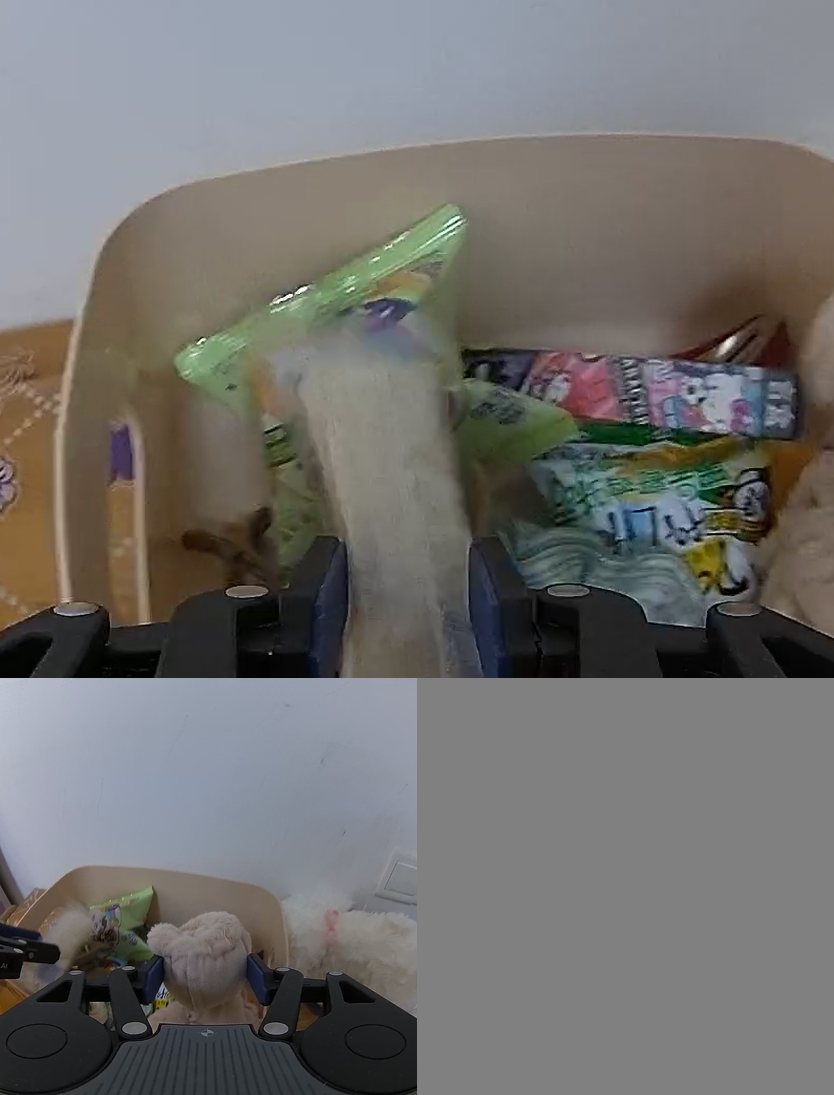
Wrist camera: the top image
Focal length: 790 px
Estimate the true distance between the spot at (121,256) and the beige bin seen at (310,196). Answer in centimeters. 7.2
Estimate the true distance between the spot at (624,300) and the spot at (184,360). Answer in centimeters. 18.5
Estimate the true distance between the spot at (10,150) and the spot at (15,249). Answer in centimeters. 5.5
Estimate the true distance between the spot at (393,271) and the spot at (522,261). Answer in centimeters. 5.6
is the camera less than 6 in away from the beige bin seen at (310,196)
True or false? False.
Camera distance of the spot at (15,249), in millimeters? 322
